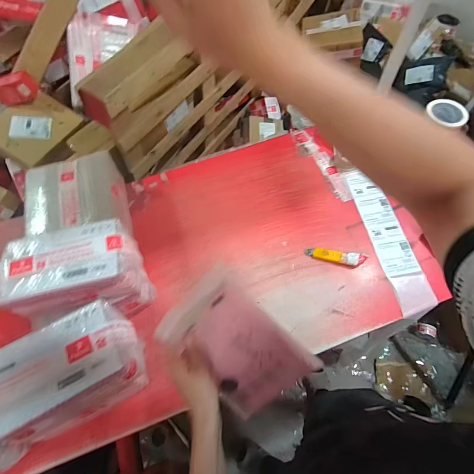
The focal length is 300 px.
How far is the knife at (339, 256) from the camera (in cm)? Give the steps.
Edge pixels: (304, 252), (364, 260)
Real span parallel to the image plane ≈ 16.9 cm
Span in pixels = √((364 − 304)² + (260 − 252)²) = 61 px
Depth = focal length × real span ÷ span in pixels = 300 × 16.9 ÷ 61 = 83.1 cm
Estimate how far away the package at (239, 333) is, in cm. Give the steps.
Edge pixels: (189, 292), (287, 389)
Real span parallel to the image plane ≈ 23.4 cm
Span in pixels = √((287 − 189)² + (389 − 292)²) = 138 px
Depth = focal length × real span ÷ span in pixels = 300 × 23.4 ÷ 138 = 50.9 cm
